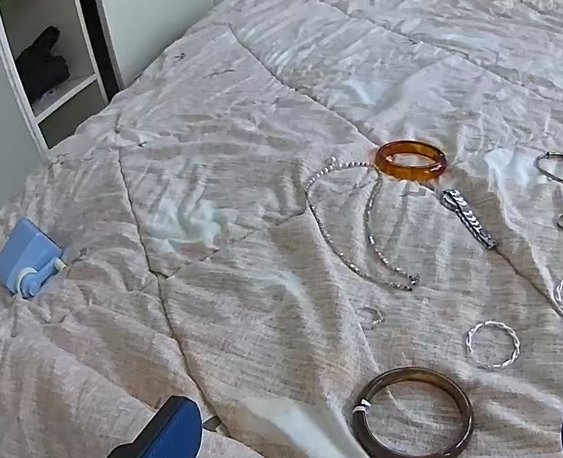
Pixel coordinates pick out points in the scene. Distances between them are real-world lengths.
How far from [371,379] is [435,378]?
0.044m

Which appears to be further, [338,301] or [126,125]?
[126,125]

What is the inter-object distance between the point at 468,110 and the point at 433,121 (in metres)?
0.055

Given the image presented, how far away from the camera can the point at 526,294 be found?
0.284 metres

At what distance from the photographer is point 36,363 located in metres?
0.301

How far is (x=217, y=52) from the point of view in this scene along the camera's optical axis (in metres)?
0.898

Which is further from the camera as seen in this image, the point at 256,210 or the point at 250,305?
the point at 256,210

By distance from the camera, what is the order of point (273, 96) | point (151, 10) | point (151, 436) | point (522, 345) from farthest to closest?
point (151, 10), point (273, 96), point (522, 345), point (151, 436)

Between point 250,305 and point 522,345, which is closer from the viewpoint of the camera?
point 522,345

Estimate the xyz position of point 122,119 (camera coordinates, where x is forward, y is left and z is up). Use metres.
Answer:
(0.713, 0.293, 0.198)

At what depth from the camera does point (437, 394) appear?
25.1 cm

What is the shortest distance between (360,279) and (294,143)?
0.195 metres

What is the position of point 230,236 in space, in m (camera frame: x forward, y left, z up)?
(0.391, 0.047, -0.007)

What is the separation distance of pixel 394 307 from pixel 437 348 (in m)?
0.048

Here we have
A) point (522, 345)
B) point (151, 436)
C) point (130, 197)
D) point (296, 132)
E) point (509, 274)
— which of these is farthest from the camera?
point (296, 132)

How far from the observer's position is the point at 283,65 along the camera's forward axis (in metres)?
0.741

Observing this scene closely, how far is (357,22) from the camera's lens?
89.0cm

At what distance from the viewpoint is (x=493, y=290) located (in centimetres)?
29.8

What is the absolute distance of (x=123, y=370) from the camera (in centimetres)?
31.2

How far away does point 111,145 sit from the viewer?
59.3cm

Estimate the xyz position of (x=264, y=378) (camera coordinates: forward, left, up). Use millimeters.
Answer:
(282, 15, -102)

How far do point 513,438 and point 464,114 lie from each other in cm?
39.4

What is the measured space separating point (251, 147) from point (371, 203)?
17.0 centimetres
